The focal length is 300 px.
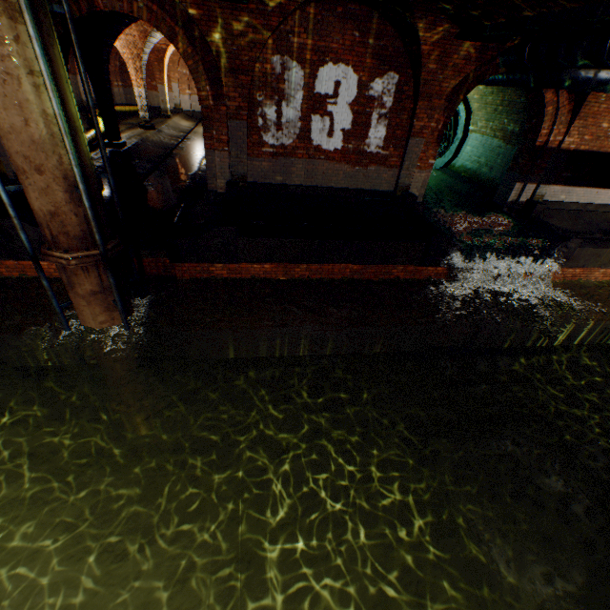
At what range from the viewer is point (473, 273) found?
9.58 metres

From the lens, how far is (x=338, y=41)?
730 centimetres

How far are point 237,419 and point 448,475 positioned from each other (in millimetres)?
6222

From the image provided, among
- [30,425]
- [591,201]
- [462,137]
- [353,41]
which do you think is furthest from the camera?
[462,137]

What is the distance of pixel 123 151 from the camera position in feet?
39.6

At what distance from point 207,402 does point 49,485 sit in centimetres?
398

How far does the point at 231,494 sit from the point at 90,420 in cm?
451

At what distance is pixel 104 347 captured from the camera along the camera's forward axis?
645 cm

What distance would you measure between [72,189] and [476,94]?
14.9 metres

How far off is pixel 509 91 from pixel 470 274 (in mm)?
7041

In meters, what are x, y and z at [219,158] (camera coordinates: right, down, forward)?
(-2.33, -4.00, 8.34)

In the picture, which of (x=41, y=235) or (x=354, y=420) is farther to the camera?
(x=354, y=420)

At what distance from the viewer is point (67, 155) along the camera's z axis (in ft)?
14.6

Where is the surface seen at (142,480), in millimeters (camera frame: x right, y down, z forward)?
(-4113, 4450, 7719)

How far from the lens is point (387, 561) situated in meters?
6.96

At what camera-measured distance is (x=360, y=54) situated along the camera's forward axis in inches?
296

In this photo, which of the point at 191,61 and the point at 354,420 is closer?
the point at 191,61

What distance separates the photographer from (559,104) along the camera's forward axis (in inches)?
346

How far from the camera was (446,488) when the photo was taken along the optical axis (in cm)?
823

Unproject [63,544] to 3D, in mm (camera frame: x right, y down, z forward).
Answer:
(-5245, 5204, 6621)

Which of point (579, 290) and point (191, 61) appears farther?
point (579, 290)

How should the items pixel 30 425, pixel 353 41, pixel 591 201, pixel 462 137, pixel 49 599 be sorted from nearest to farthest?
pixel 49 599
pixel 353 41
pixel 30 425
pixel 591 201
pixel 462 137

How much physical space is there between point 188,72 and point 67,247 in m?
24.4
